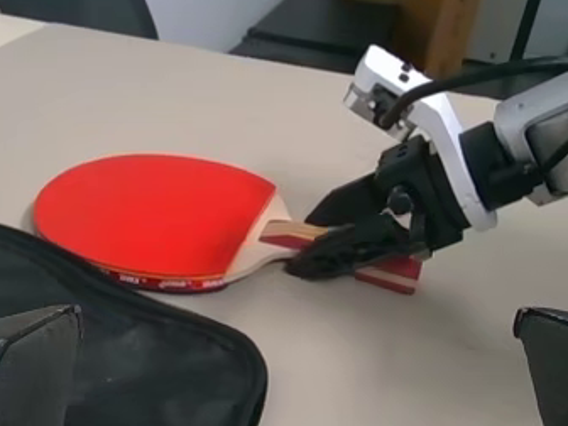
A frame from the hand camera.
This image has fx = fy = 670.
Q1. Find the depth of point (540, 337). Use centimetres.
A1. 10.0 cm

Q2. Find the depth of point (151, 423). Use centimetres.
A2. 28.6 cm

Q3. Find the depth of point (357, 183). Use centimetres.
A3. 40.8 cm

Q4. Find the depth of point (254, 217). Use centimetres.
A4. 45.1 cm

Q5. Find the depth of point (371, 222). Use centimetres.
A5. 38.9 cm

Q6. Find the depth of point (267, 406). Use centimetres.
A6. 31.5 cm

